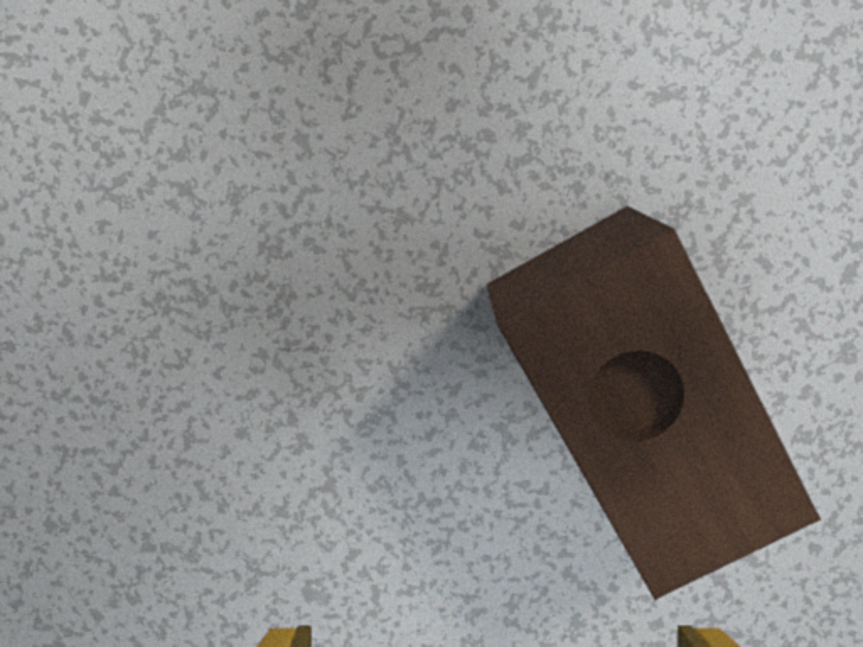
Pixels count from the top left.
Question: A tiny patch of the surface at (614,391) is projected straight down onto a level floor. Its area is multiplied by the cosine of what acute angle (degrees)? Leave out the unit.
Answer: 0

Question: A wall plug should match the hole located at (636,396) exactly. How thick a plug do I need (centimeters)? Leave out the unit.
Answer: 2.0

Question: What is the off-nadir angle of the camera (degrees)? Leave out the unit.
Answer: 14

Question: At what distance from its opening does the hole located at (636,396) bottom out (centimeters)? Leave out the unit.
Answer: 0.5

